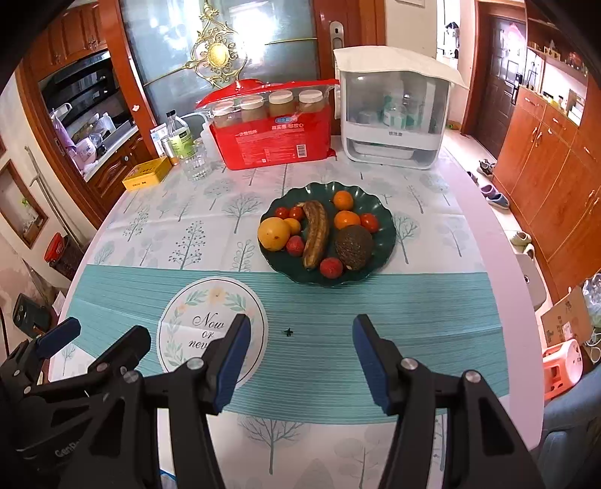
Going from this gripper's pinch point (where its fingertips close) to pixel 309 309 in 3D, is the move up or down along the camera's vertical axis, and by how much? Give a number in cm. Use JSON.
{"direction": "down", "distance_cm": 3.9}

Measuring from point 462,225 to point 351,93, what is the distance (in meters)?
0.374

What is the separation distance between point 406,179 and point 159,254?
1.970 ft

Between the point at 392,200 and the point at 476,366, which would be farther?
the point at 392,200

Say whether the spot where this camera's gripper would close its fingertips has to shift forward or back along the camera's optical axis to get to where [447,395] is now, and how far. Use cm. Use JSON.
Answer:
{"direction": "back", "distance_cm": 6.9}

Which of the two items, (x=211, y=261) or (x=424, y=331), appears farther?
(x=211, y=261)

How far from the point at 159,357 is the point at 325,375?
0.273 m

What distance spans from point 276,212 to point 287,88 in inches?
11.50

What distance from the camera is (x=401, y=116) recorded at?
16.32 inches

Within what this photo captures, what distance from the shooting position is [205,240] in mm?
443

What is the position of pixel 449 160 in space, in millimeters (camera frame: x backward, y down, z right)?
(-545, -299, 448)

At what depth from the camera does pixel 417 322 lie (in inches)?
11.97

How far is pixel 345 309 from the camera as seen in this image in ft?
1.090

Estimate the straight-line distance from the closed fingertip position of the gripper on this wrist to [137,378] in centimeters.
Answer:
9.3

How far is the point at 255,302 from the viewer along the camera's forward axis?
355mm

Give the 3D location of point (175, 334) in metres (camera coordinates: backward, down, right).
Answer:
(-0.329, 0.128, -0.211)

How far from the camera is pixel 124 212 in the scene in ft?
1.845

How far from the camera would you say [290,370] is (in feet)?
0.948

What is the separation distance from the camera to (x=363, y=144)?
507 millimetres

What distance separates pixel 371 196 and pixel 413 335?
0.273 meters

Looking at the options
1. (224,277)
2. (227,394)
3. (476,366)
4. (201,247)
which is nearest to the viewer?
(227,394)

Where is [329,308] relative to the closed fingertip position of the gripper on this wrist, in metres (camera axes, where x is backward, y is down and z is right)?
(-0.207, 0.038, 0.042)

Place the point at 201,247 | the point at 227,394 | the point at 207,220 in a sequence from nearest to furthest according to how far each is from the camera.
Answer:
1. the point at 227,394
2. the point at 201,247
3. the point at 207,220

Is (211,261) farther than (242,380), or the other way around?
(211,261)

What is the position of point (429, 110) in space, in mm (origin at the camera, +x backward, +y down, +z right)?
(-382, -339, 291)

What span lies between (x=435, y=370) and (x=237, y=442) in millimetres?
295

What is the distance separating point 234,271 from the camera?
0.392 meters
